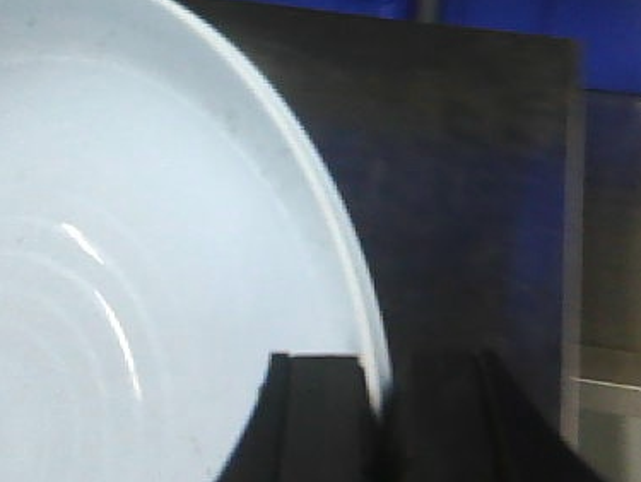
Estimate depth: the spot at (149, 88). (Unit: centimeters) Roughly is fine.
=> I'd say 16 centimeters.
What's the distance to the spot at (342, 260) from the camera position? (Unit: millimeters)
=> Maybe 132 millimeters.
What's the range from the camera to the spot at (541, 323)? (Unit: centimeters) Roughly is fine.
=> The spot at (541, 323) sits about 38 centimeters away.
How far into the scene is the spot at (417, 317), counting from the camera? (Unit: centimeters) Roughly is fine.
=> The spot at (417, 317) sits about 38 centimeters away.
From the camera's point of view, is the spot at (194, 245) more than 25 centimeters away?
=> no
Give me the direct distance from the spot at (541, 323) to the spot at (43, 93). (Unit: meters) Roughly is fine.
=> That's roughly 0.27 meters.
